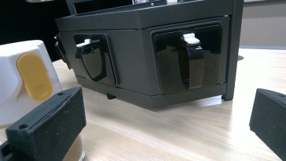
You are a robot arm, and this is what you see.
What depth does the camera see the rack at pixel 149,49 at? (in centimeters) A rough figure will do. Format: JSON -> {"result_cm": 21}
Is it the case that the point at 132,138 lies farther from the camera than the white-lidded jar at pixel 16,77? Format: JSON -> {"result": true}
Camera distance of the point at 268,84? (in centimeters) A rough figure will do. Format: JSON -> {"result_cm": 29}
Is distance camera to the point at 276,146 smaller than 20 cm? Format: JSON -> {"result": true}
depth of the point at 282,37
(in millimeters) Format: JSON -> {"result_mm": 1274}
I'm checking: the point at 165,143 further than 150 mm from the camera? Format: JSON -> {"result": true}
